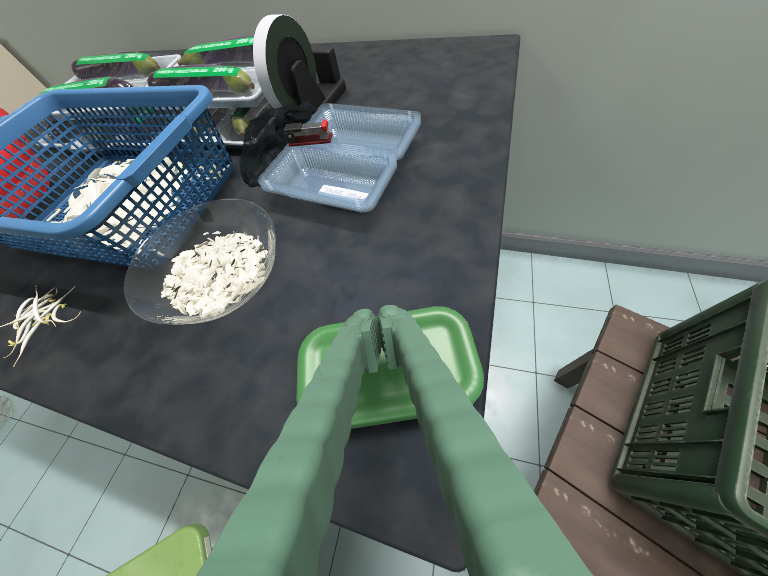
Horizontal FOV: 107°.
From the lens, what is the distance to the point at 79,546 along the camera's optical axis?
2.889ft

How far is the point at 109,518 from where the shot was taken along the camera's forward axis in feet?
2.980

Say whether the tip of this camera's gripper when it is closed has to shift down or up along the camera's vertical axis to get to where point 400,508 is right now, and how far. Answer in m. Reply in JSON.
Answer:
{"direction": "down", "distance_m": 0.141}

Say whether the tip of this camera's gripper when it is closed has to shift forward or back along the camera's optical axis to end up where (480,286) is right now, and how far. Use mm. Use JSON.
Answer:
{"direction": "forward", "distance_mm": 87}

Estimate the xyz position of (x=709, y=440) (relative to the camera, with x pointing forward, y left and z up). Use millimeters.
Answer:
(344, -397, -186)

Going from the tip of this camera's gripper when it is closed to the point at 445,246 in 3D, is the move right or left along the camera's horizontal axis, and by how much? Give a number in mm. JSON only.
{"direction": "right", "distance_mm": 80}

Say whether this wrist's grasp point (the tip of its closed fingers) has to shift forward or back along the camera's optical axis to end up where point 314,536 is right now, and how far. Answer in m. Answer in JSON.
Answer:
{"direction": "back", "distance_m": 0.150}

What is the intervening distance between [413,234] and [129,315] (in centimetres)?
37.9

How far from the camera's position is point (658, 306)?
1.020m

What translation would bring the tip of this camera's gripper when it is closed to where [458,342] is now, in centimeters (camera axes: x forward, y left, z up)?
(3.3, -7.4, -1.4)

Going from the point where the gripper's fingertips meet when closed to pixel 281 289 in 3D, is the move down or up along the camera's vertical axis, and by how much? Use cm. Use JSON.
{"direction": "up", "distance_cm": 3.5}

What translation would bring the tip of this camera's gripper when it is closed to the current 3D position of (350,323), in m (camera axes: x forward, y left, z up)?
(-0.015, 0.022, 0.010)

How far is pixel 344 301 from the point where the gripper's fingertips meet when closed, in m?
0.111

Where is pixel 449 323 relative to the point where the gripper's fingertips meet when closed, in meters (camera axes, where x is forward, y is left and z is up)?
(0.044, -0.068, 0.002)

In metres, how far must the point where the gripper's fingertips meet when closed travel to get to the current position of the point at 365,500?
0.139

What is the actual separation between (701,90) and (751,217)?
497 millimetres

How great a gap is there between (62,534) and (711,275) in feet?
7.869

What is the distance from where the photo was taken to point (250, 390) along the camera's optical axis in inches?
11.50

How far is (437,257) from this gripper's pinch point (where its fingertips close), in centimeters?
15.3

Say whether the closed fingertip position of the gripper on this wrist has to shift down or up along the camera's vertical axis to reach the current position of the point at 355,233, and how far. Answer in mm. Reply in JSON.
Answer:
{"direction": "up", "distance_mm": 110}
